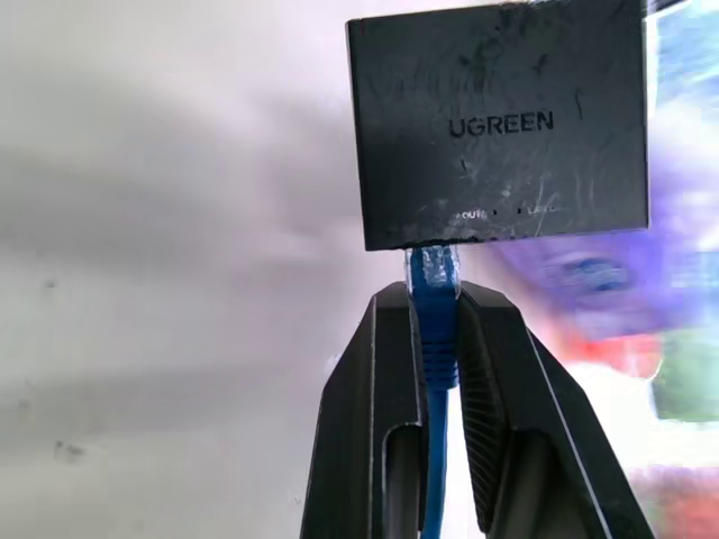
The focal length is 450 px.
The small black box @ x=500, y=125 — depth, in mm? Tell me briefly.
75 millimeters, roughly.
Of point x=105, y=426 and point x=616, y=208, which is a longer way from the camera? Tell me briefly.
I'd go with point x=105, y=426.
What's the spatial distance between point x=444, y=122 and the small black box @ x=500, y=125, in mm? Tell me briefly.
I'd say 10 millimeters.
What's the camera's distance to point x=484, y=384, in mm? Tell me briefly.
About 67 millimeters from the camera.
Compute the norm of the vector from point x=105, y=426 to point x=484, y=384. [mm] Tell me briefly.
Around 85 millimeters, point to point.
Check whether the distance from the camera to point x=387, y=143 exceeds 200 millimeters.
no
